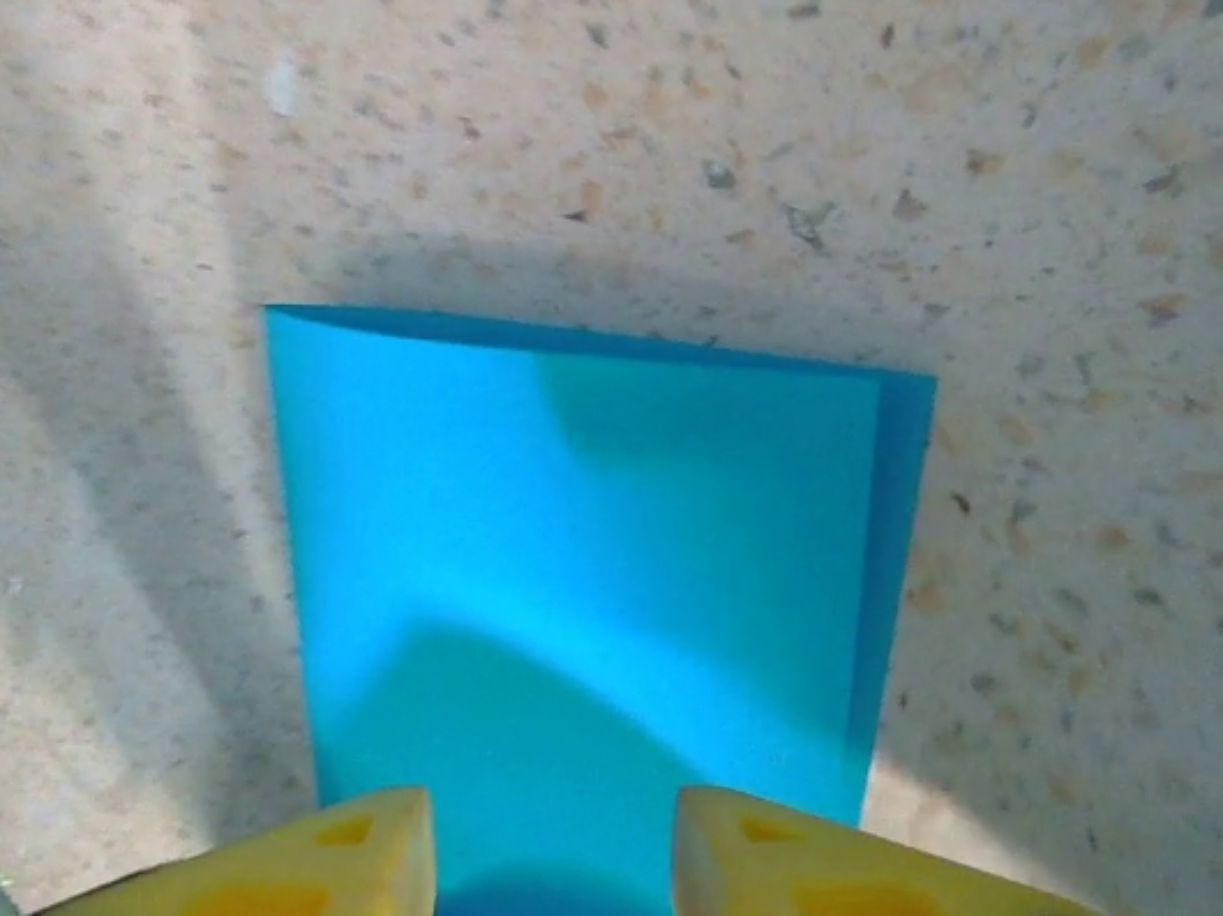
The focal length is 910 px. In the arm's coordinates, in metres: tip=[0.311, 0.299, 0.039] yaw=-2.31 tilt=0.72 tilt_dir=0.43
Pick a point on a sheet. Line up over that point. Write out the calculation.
Sheet: pixel (582, 557)
Spot straight below the gripper: (678, 743)
Gap right in the image ~ -0.012 m
Gap up in the image ~ 0.023 m
Image right, in the arm's axes = (cos(yaw), sin(yaw)) = (cos(-2.31), sin(-2.31)) = (-0.674, -0.739)
Image up, in the arm's axes = (-sin(yaw), cos(yaw)) = (0.739, -0.674)
Move = gap right * image right + gap up * image up = -0.012 * (-0.674, -0.739) + 0.023 * (0.739, -0.674) = (0.025, -0.007) m
New position = tip + move = (0.311, 0.299) + (0.025, -0.007) = (0.336, 0.292) m
Distance to move = sqrt(0.025**2 + (-0.007)**2) = 0.026 m
Lined up to begin with (within 0.02 m)? 0.026 >= 0.02, so no
